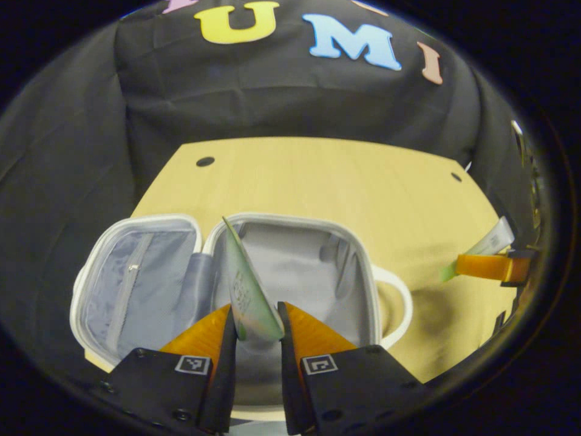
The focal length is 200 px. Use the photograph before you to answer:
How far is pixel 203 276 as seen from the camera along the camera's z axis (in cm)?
20.7

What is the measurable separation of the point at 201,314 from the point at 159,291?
0.084 meters

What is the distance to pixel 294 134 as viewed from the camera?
2.355 ft

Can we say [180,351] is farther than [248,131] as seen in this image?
No

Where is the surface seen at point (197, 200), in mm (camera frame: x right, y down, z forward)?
(-206, -45, 389)

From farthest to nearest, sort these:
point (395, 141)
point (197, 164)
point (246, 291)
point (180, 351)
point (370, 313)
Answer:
point (395, 141), point (197, 164), point (370, 313), point (246, 291), point (180, 351)

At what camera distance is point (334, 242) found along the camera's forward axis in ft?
0.872

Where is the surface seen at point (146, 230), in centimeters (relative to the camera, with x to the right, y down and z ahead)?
(-25.0, 2.5, 26.8)

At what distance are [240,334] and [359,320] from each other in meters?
0.153

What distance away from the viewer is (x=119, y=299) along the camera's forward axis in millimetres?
182

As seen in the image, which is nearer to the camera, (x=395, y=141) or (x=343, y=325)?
(x=343, y=325)

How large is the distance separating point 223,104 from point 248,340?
824 millimetres

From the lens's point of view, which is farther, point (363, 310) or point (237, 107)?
point (237, 107)

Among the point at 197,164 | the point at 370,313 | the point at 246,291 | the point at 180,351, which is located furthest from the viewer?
the point at 197,164

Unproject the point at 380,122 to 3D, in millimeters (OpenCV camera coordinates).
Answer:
(400, -445, 655)

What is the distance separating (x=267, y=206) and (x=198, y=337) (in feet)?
1.110

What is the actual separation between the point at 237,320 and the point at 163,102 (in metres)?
0.932

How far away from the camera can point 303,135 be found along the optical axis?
2.361ft

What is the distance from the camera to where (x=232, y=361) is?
6.5cm

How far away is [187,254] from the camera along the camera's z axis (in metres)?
0.245

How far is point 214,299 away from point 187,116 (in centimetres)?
80.8

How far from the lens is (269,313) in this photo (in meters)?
0.096

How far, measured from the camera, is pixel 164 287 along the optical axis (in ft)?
0.685
